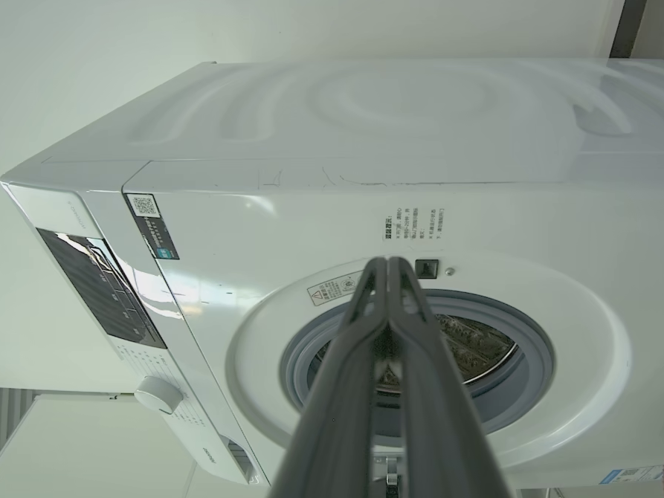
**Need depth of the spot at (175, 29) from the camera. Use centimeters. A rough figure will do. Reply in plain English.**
Estimated at 81 cm.

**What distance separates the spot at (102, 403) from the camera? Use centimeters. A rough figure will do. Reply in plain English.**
Somewhere near 166 cm.

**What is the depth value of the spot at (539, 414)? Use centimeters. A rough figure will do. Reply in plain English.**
The depth is 49 cm.

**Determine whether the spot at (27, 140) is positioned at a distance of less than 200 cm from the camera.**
Yes.

